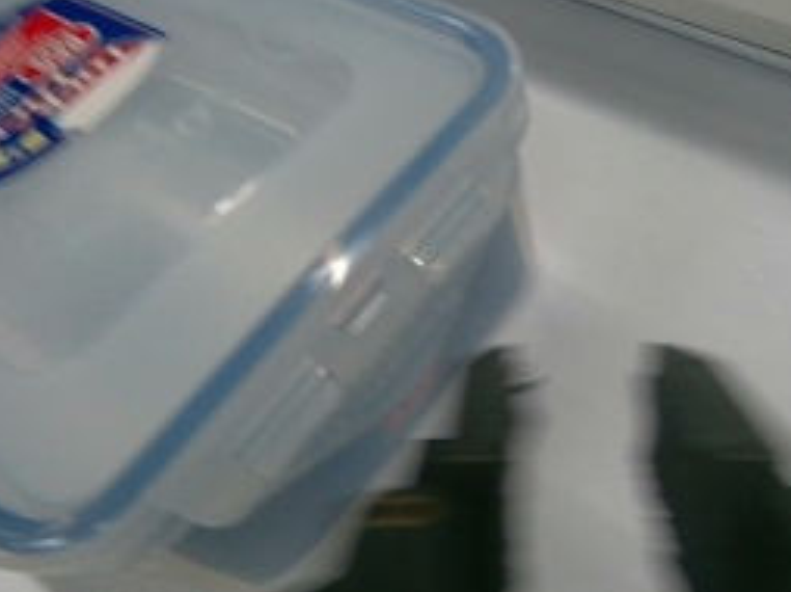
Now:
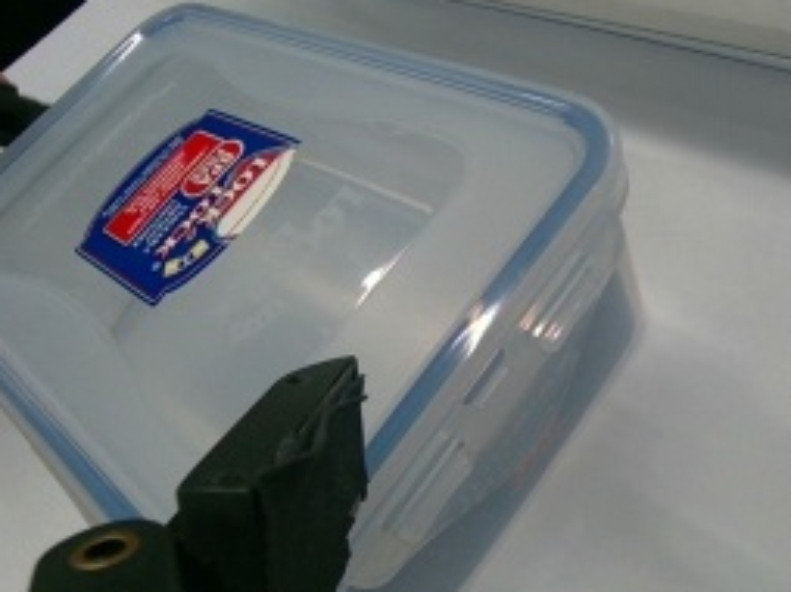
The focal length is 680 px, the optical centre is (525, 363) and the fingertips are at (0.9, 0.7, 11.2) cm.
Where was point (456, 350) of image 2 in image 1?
[326, 274]
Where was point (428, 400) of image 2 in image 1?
[292, 324]
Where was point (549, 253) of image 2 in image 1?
[437, 177]
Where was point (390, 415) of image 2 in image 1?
[250, 338]
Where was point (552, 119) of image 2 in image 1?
[452, 39]
